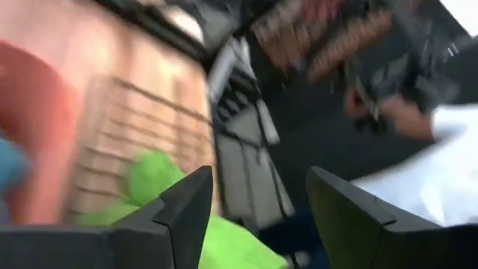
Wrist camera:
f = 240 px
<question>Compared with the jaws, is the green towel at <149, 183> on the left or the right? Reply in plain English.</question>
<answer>To bring the tool in line with the green towel at <149, 183>, nudge it left.</answer>
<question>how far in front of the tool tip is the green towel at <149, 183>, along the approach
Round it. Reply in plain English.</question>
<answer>The remaining forward travel before the fingers are even with the green towel at <149, 183> is 20 cm.</answer>
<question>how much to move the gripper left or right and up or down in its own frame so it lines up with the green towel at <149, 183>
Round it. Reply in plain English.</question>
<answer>The alignment correction needed for the green towel at <149, 183> in the gripper's own frame is 14 cm to the left and 12 cm down.</answer>
